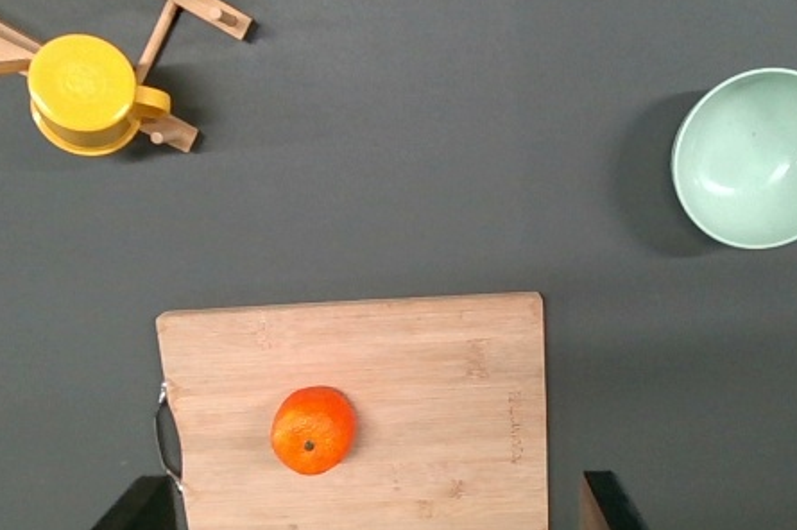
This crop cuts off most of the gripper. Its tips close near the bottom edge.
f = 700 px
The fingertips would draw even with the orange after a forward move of 39 cm.
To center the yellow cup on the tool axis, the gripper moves 22 cm left and 14 cm up.
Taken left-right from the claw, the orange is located 8 cm left.
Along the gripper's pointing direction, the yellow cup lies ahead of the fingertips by 31 cm.
